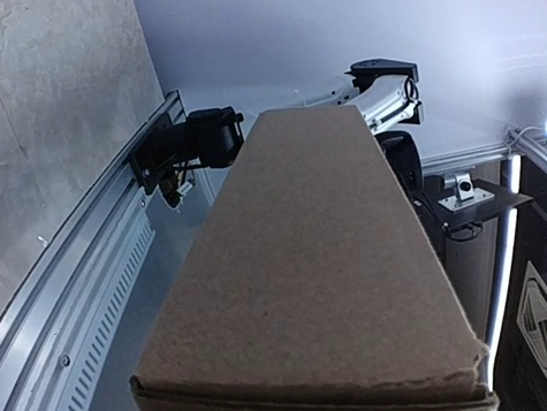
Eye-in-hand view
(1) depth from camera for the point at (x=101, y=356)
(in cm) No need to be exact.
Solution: 38
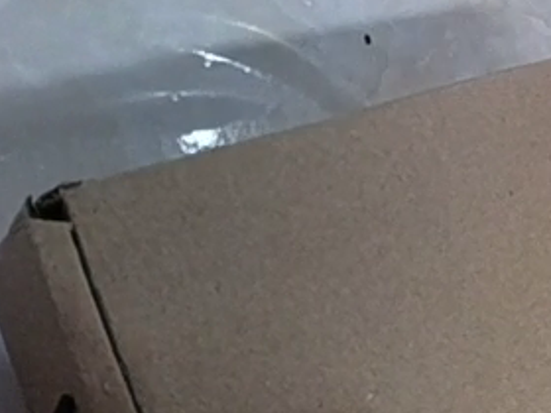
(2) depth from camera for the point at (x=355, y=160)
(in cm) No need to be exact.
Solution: 11
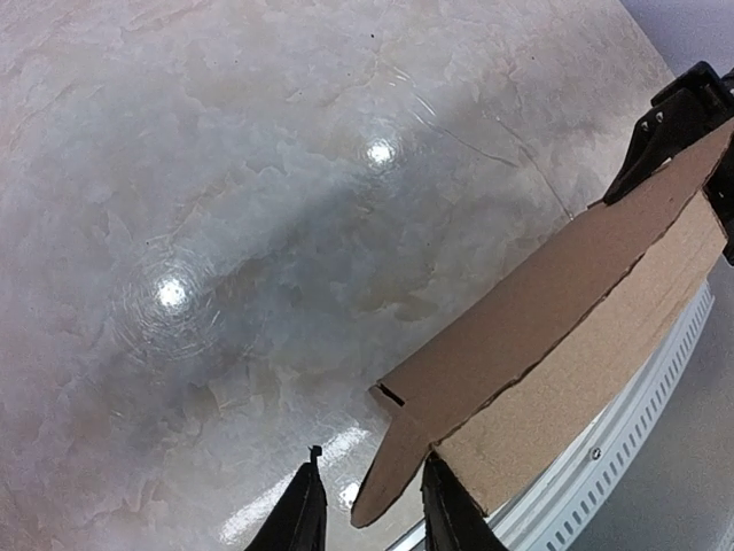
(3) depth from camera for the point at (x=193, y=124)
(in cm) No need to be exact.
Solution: 22
